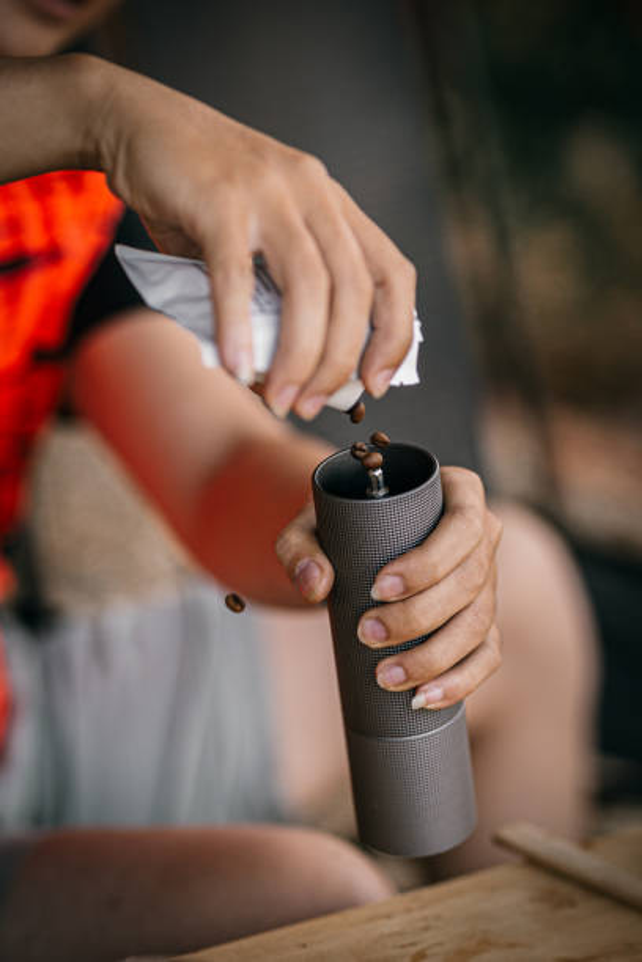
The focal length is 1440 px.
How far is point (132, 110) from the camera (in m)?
0.500
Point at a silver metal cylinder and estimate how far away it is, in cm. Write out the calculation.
Position in the image: (376, 717)
Edges: (348, 450), (417, 855)
Apparent size = √((417 - 348)² + (855 - 450)²) = 411 px
Real size ≈ 15.0 cm
Depth = focal length × real size / apparent size = 1440 × 15.0 / 411 = 52.6 cm
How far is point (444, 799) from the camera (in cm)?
53.2
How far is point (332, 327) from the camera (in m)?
0.480
